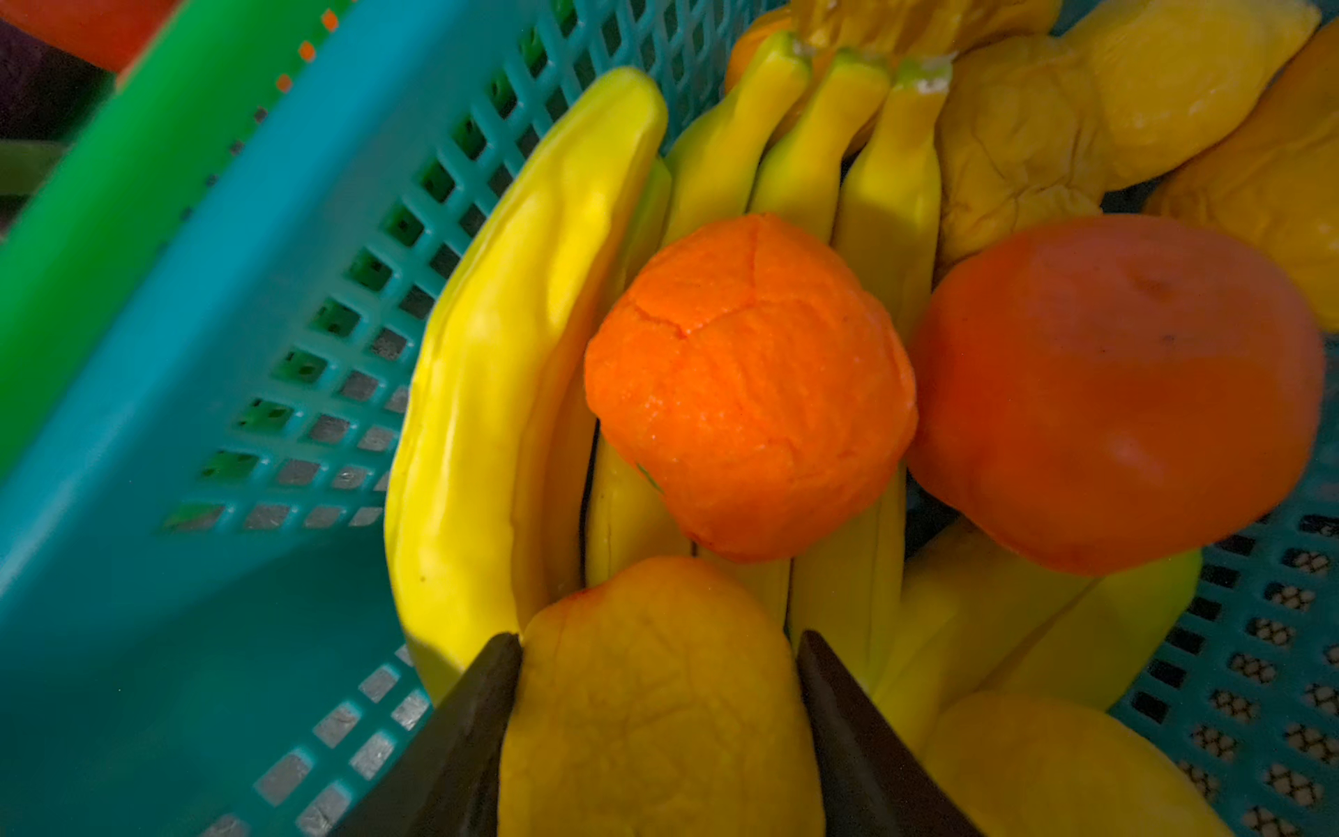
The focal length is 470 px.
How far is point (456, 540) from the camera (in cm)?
10.3
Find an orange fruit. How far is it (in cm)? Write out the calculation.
Pixel: (750, 385)
Opposite edges: (651, 261), (859, 511)
Span in pixels = sqrt((859 - 651)^2 + (511 - 261)^2) = 325 px
Physical span: about 5.8 cm
Depth = focal length * physical span / span in pixels = 470 * 5.8 / 325 = 8.4 cm
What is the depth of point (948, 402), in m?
0.10
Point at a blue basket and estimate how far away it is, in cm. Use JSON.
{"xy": [211, 695], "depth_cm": 9.5}
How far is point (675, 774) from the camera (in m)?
0.06
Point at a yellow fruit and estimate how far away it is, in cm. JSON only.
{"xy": [1183, 59], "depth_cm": 13.1}
